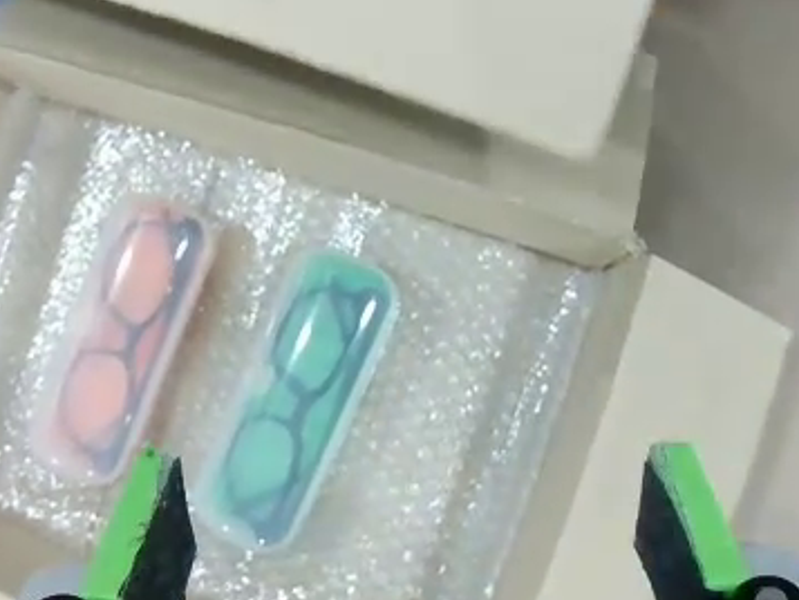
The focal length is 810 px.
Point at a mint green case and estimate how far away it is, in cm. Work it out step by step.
Position in the image: (316, 361)
Edges: (239, 542), (356, 261)
Apparent span = √((356 - 239)² + (542 - 261)²) = 304 px
Real span ≈ 15.9 cm
Distance = focal length × real span / apparent span = 810 × 15.9 / 304 = 42.4 cm
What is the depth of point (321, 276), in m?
0.41
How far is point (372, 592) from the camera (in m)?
0.41
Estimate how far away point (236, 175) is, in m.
0.44
